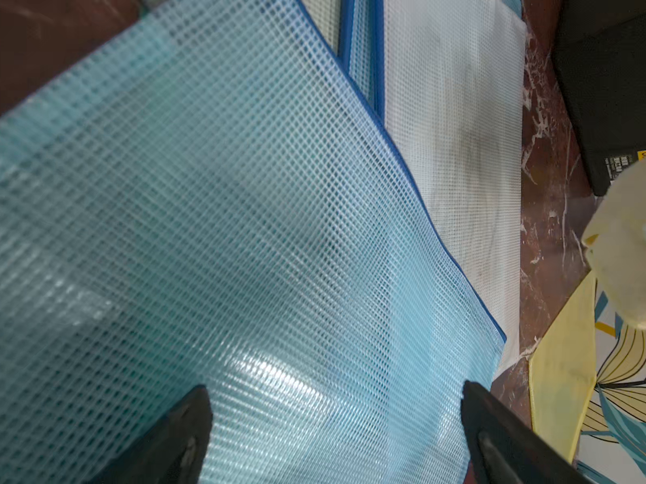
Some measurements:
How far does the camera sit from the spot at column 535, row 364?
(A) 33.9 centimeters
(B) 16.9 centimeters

(A) 33.9 centimeters

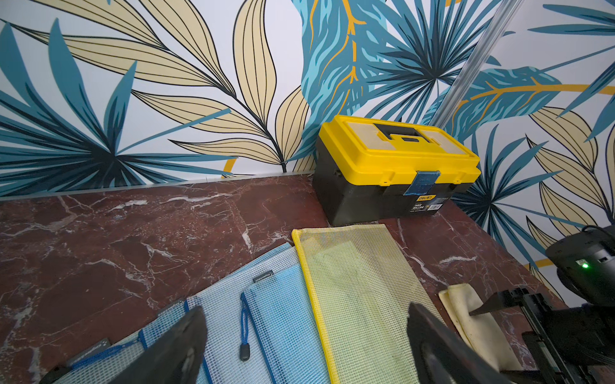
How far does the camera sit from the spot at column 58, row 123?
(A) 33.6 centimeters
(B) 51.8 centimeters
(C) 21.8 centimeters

(A) 33.6 centimeters

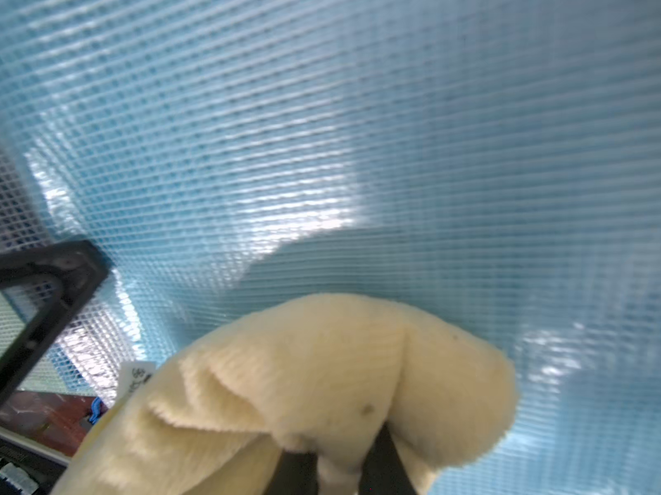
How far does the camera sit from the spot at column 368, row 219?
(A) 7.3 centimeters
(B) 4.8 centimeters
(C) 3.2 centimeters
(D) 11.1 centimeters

(A) 7.3 centimeters

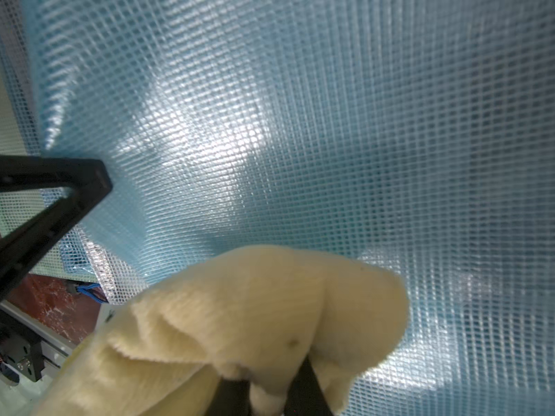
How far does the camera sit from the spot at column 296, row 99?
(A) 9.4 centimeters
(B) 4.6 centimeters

(A) 9.4 centimeters

